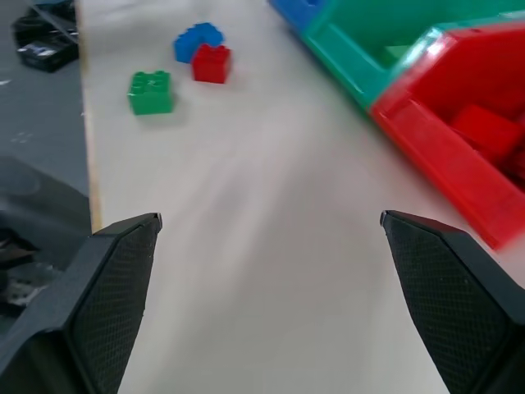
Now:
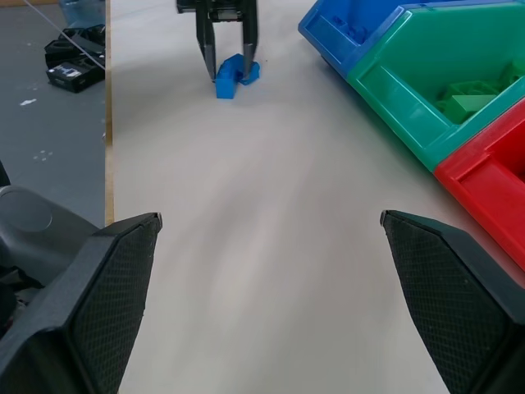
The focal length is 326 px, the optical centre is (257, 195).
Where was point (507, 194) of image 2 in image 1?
[422, 123]
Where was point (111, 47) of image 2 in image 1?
[83, 17]
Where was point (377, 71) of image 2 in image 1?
[327, 30]
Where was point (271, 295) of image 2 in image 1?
[232, 214]
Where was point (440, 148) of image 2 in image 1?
[374, 91]
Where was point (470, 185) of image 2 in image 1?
[396, 119]
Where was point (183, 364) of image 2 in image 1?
[159, 265]
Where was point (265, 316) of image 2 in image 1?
[226, 229]
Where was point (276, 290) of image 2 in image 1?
[236, 211]
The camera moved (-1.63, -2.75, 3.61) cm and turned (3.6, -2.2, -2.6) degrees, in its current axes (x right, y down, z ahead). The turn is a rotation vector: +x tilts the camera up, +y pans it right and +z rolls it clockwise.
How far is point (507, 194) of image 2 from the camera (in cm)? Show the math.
Same point in image 1: (422, 123)
Lens distortion: small
Without the rotation = (422, 123) rotated by (-3.6, 2.2, 2.6) degrees = (439, 151)
Disparity in x = 439 - 507 = -68 px
Pixels from centre = 439 - 257 = 182 px
Depth = (focal length * move right - pixels from centre * move ahead) / disparity = (326 * (-1.63) - 182 * 3.61) / (-68) = (-531.38 - 657.02) / (-68) = -1188.4 / (-68) = 17.5 cm
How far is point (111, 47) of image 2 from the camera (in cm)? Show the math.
Same point in image 1: (83, 17)
Lens distortion: small
Without the rotation = (83, 17) rotated by (-3.6, 2.2, 2.6) degrees = (111, 39)
Disparity in y = 39 - 47 = -8 px, too small to triangulate
Depth by eye ≈ 37.6 cm
